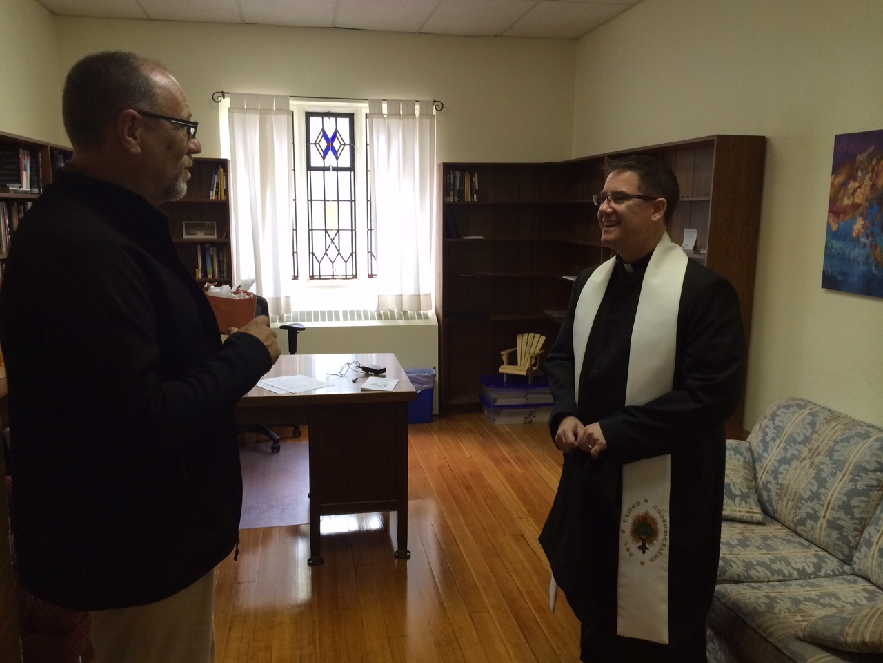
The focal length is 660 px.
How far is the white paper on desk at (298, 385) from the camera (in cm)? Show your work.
Endpoints: (261, 387), (326, 381)
Real size ≈ 28.7 cm
Apparent size = √((326 − 261)² + (387 − 381)²) = 65 px
Distance = focal length × real size ÷ apparent size = 660 × 28.7 ÷ 65 = 291.4 cm
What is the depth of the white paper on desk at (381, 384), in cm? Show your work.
Endpoints: (363, 382), (396, 385)
Real size ≈ 14.6 cm
Apparent size = √((396 − 363)² + (385 − 382)²) = 33 px
Distance = focal length × real size ÷ apparent size = 660 × 14.6 ÷ 33 = 292.0 cm
